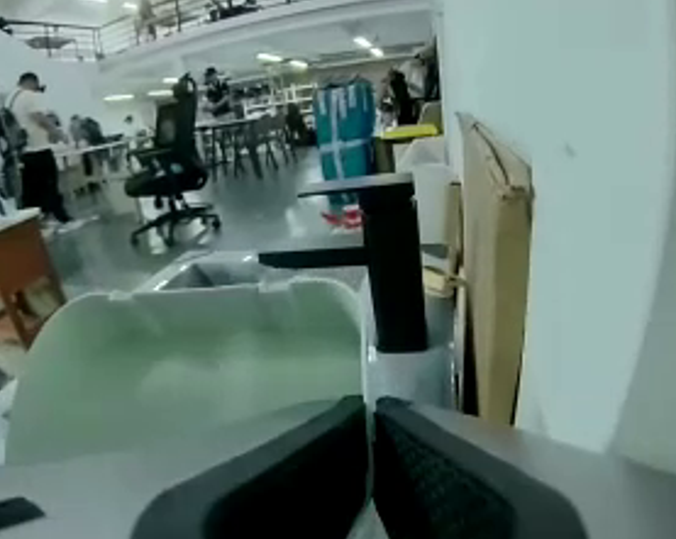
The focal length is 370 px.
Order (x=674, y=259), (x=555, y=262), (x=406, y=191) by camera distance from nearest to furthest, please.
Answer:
(x=674, y=259) < (x=555, y=262) < (x=406, y=191)

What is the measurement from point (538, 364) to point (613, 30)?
0.441 ft

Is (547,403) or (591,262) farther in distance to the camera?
(547,403)

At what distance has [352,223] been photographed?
3.629 feet

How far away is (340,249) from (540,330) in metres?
0.211

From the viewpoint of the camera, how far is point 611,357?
0.077 meters

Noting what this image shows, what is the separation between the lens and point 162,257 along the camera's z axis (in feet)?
7.996

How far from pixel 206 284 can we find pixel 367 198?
47.9cm

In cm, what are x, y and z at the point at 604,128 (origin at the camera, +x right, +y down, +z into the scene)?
(6.3, -3.2, 6.9)

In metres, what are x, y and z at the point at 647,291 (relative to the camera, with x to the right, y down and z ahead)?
(0.060, 0.006, 0.059)

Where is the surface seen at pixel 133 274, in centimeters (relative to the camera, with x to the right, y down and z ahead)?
(-132.5, 5.9, 227.3)

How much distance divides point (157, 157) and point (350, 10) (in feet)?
14.991

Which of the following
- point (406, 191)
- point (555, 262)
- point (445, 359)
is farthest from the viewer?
point (445, 359)

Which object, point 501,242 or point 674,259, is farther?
point 501,242

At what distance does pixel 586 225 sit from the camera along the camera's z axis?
87 mm

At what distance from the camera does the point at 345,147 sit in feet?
8.387

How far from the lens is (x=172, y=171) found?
92.30 inches

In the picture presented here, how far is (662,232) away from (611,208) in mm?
22

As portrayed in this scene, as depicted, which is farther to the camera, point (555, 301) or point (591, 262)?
point (555, 301)

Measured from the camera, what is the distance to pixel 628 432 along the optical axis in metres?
0.071

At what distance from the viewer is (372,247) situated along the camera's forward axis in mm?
323

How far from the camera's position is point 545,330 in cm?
13.4
